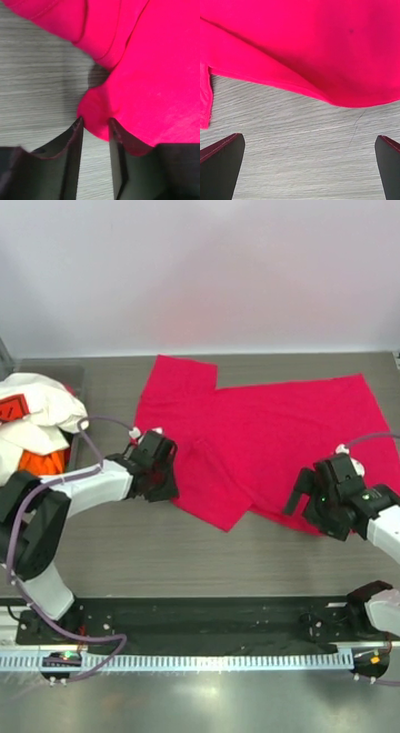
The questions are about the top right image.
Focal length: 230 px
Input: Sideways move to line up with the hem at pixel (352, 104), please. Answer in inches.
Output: right 1.5 in
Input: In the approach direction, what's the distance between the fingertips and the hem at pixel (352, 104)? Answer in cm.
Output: 5.0 cm
